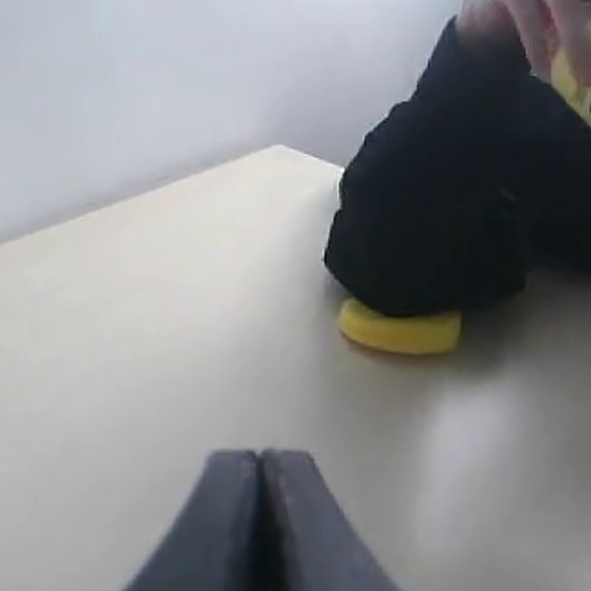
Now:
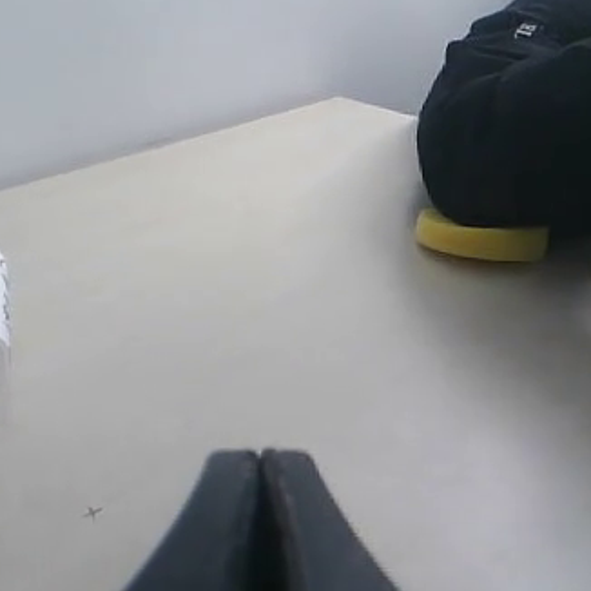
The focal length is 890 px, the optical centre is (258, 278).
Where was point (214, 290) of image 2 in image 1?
[148, 389]
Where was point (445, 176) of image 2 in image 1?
[369, 271]
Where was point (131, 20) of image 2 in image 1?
[73, 94]
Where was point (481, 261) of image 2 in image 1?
[401, 351]
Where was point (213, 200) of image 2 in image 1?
[151, 276]
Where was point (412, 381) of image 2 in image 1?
hidden
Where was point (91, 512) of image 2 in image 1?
out of view
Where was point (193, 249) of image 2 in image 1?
[129, 338]
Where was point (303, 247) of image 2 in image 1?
[235, 334]
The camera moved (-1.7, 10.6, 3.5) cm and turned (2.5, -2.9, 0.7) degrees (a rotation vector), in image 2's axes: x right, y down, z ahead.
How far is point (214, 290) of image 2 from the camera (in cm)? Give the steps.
Same point in image 1: (148, 389)
Lens distortion: small
Corrected for the turn = (148, 389) rotated by (-2.5, 2.9, -0.7) degrees = (195, 429)
Parallax in y = 429 - 290 = 139 px
Pixels from centre = 429 - 278 = 151 px
Depth = (focal length * move down - pixels from centre * move ahead) / parallax = (890 * 10.6 - 151 * 3.5) / 139 = (9434 - 528.5) / 139 = 8905.5 / 139 = 64.1 cm
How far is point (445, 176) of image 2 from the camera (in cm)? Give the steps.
Same point in image 1: (369, 271)
Lens distortion: small
Corrected for the turn = (369, 271) rotated by (-2.5, 2.9, -0.7) degrees = (415, 308)
Parallax in y = 308 - 176 = 132 px
Pixels from centre = 308 - 278 = 30 px
Depth = (focal length * move down - pixels from centre * move ahead) / parallax = (890 * 10.6 - 30 * 3.5) / 132 = (9434 - 105) / 132 = 9329 / 132 = 70.7 cm
